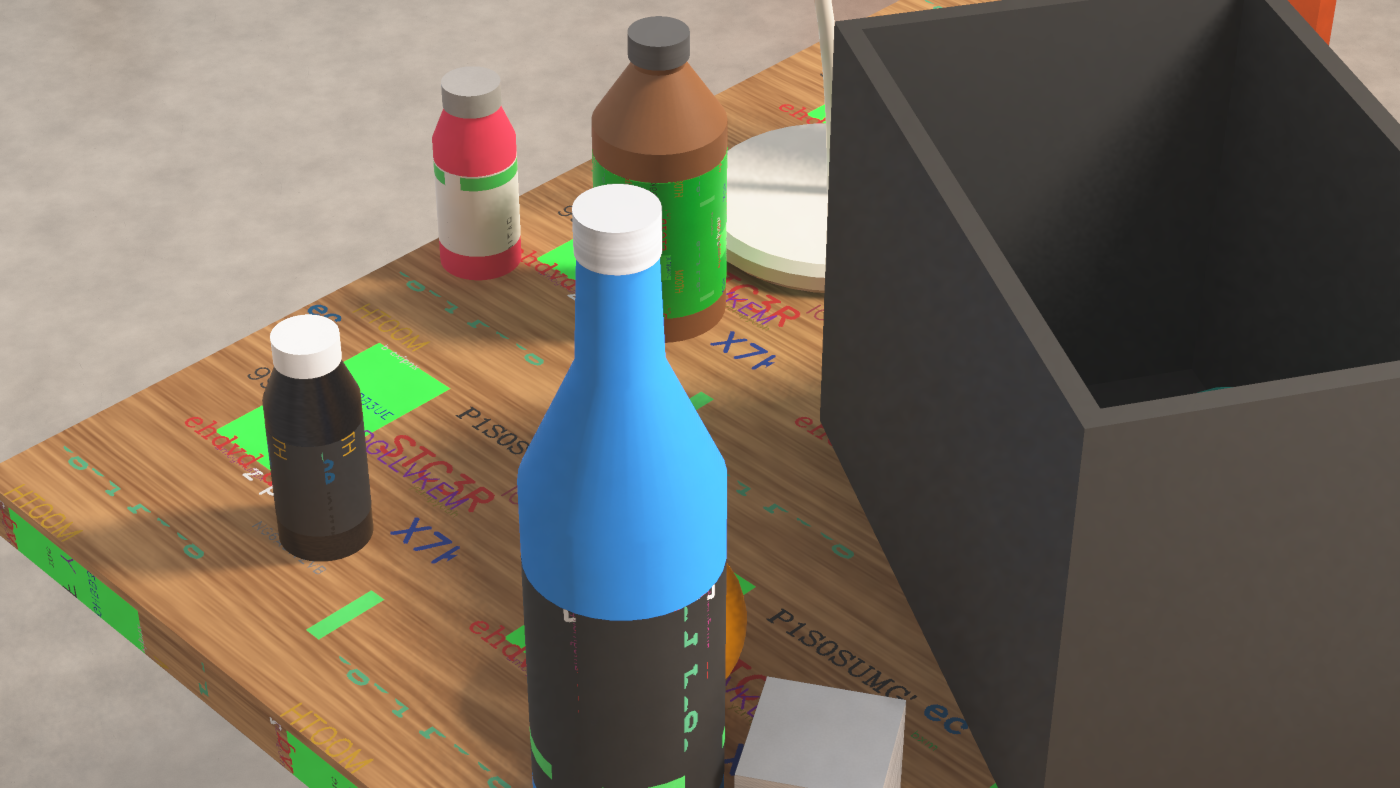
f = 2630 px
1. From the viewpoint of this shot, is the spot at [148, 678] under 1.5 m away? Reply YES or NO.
NO
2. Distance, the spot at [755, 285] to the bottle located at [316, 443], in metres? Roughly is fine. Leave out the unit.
0.3
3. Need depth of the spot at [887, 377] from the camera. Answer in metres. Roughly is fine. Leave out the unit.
1.2
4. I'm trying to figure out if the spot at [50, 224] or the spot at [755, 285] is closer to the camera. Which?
spot at [755, 285]
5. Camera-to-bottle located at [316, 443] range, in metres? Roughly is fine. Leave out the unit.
1.2
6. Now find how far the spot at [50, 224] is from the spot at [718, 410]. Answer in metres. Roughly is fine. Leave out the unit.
1.6
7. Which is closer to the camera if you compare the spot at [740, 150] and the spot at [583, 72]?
spot at [740, 150]
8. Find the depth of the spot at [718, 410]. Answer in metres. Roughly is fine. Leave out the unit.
1.3
